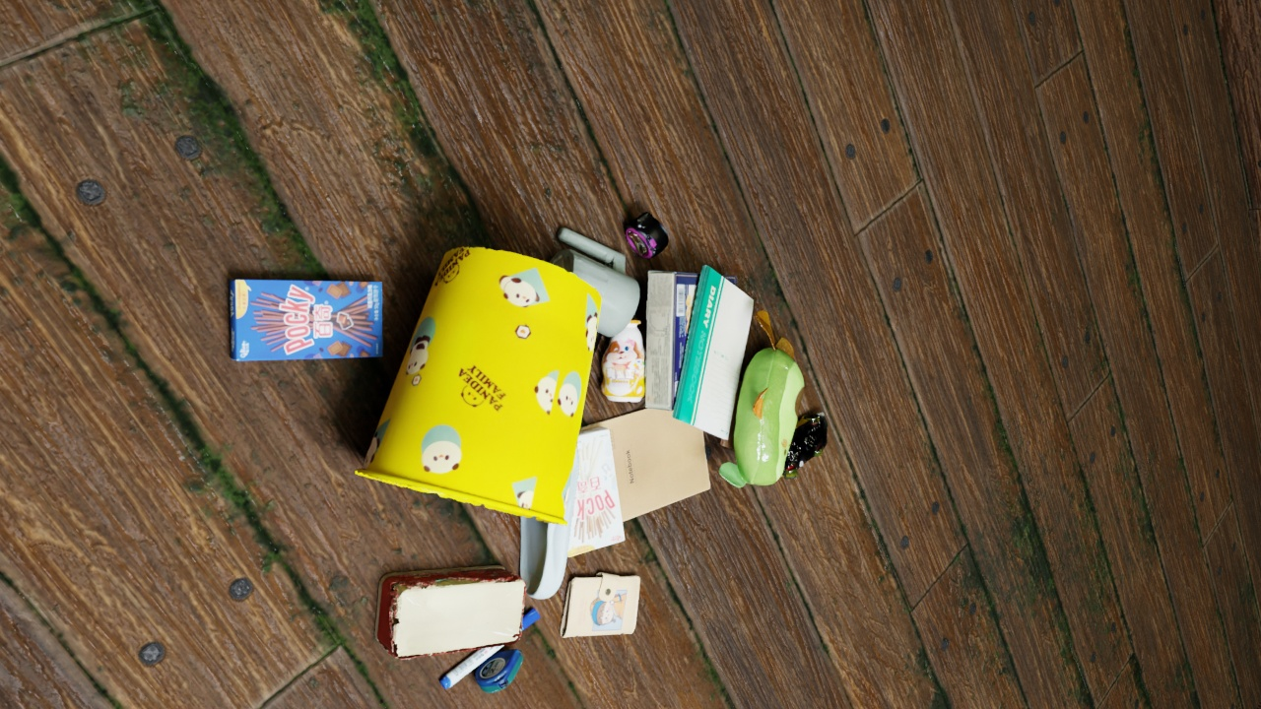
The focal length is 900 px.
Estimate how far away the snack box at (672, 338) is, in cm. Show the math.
Edge pixels: (673, 272), (661, 409)
Real size ≈ 18.9 cm
Size in the image = √((673 - 661)² + (409 - 272)²) = 138 px
Distance from the camera = focal length × real size / size in the image = 900 × 18.9 / 138 = 123.3 cm
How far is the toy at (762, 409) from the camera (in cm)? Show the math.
Edge pixels: (767, 312), (728, 482)
Real size ≈ 24.7 cm
Size in the image = √((767 - 728)² + (482 - 312)²) = 174 px
Distance from the camera = focal length × real size / size in the image = 900 × 24.7 / 174 = 127.8 cm
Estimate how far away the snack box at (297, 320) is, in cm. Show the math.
Edge pixels: (230, 321), (383, 321)
Real size ≈ 16.5 cm
Size in the image = 383 - 230 = 153 px
Distance from the camera = focal length × real size / size in the image = 900 × 16.5 / 153 = 97.1 cm
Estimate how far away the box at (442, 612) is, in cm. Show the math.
Edge pixels: (378, 616), (524, 607)
Real size ≈ 17.3 cm
Size in the image = √((524 - 378)² + (616 - 607)²) = 146 px
Distance from the camera = focal length × real size / size in the image = 900 × 17.3 / 146 = 106.6 cm
